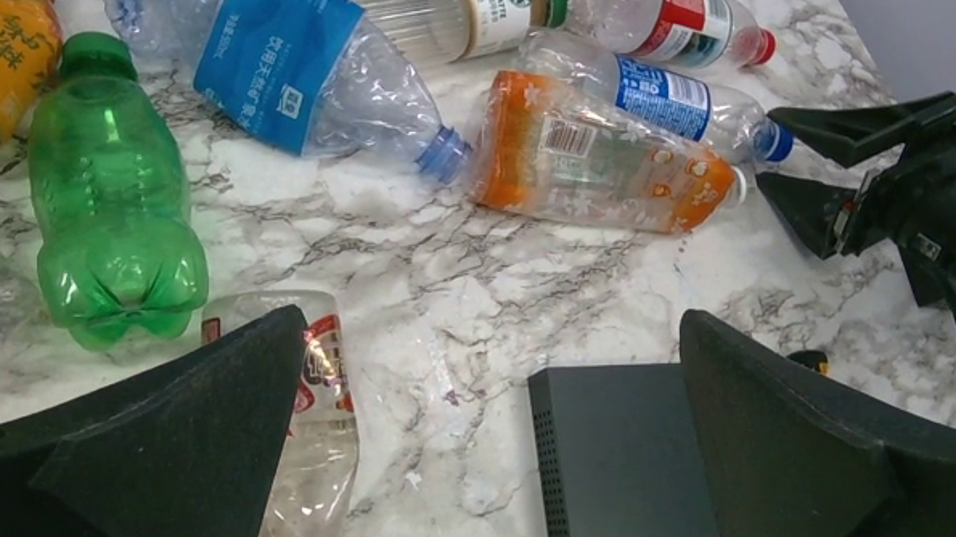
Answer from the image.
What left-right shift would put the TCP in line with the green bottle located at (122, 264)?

left by 5.7 in

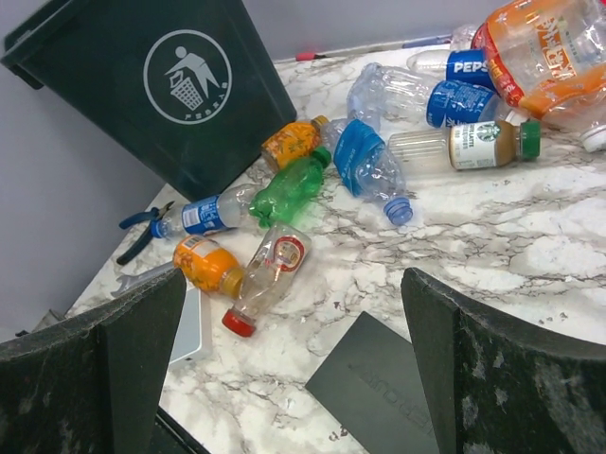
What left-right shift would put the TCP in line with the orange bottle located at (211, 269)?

left by 4.7 in

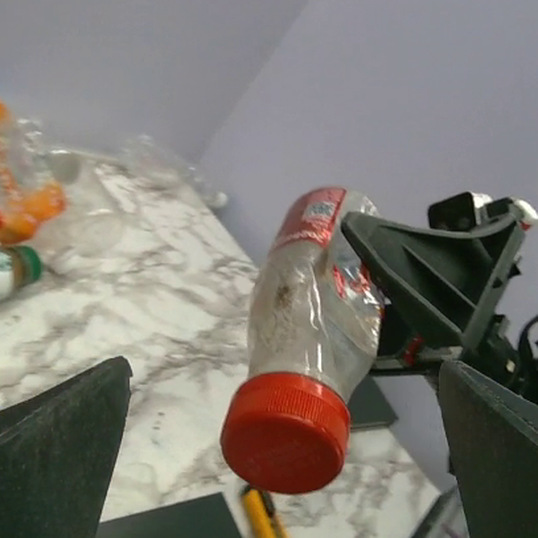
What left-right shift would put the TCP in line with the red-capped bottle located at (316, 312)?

right by 0.4 in

